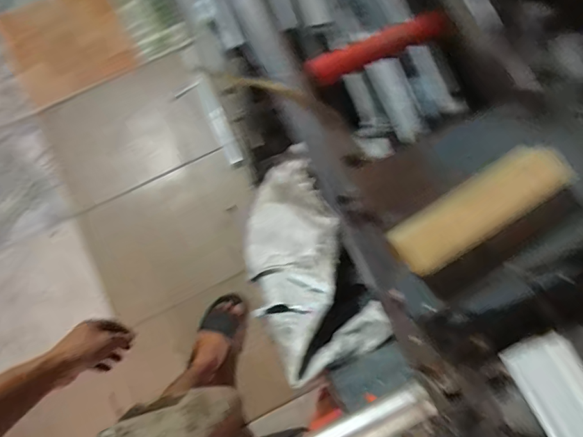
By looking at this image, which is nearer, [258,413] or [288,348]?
[288,348]

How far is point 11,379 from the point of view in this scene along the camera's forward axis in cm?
53.7

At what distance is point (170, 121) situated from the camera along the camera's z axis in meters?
1.72

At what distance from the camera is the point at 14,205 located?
1588 mm

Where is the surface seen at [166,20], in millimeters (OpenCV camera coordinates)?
(-498, -788, 1775)

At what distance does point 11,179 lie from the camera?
1.60m

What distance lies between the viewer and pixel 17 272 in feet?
5.17

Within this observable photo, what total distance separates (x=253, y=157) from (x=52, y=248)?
0.78 metres

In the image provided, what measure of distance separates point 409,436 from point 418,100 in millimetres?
555

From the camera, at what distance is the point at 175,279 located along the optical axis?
1.55 meters

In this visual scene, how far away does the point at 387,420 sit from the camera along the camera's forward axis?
49.5cm

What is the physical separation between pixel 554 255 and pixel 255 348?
1171 mm

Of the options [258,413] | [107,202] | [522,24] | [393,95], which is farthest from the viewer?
[107,202]

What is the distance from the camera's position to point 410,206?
0.54 metres

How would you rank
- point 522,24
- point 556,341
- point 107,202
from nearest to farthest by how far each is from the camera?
1. point 556,341
2. point 522,24
3. point 107,202

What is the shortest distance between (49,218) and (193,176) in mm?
528

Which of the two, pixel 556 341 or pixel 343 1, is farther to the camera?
pixel 343 1

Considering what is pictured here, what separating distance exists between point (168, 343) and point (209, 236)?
38.9cm

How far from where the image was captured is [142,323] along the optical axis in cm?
151.9

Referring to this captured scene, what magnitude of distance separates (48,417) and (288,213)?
40.94 inches

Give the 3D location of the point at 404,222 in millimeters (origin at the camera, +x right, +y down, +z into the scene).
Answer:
(130, 4, 515)

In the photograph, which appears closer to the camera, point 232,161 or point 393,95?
point 393,95

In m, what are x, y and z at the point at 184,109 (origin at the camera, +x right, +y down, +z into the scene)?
(-0.414, -0.423, 1.732)
